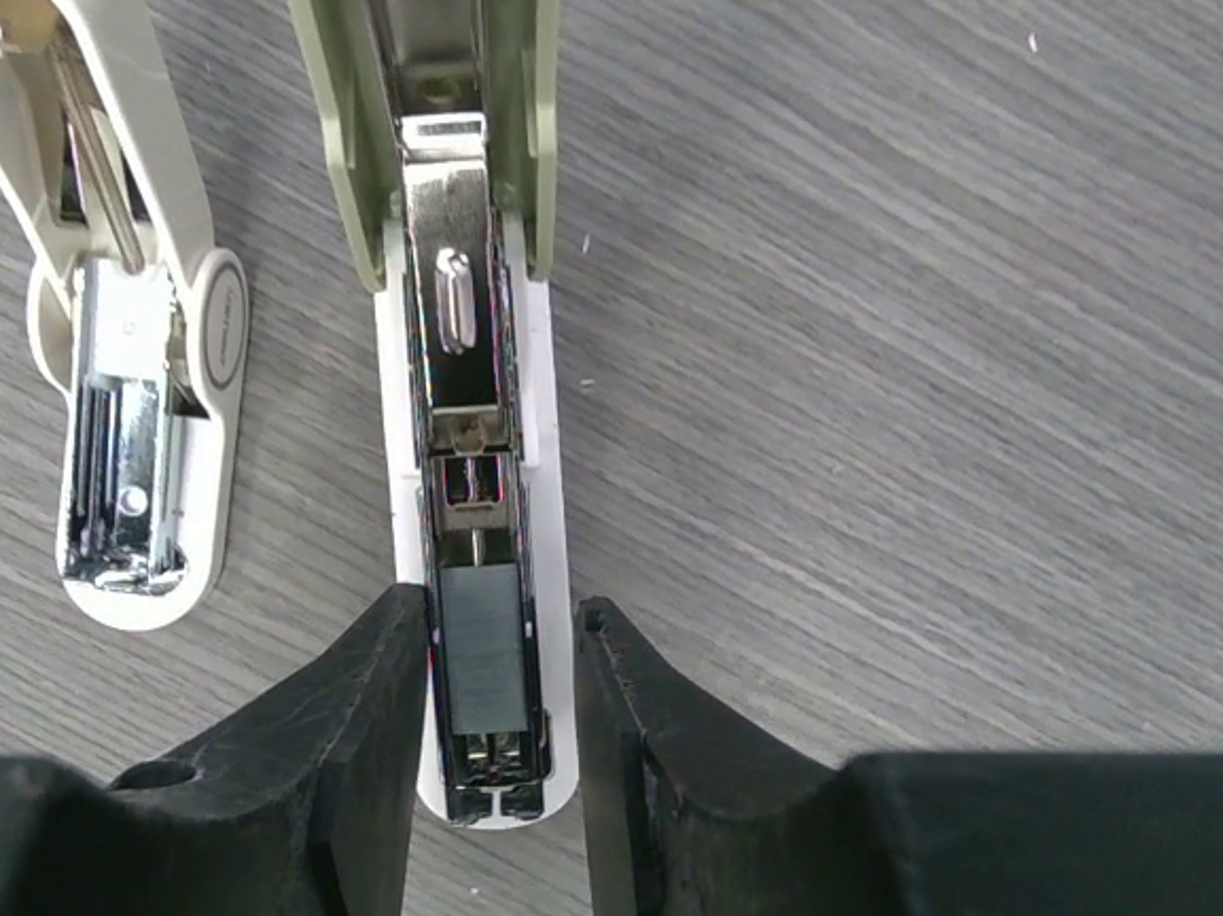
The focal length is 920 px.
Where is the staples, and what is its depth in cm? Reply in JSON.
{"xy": [482, 656], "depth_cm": 14.0}
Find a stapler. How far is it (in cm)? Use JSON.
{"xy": [456, 319], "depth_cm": 13.4}
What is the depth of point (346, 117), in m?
0.116
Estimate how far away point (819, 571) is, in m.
0.170
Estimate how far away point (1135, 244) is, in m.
0.168
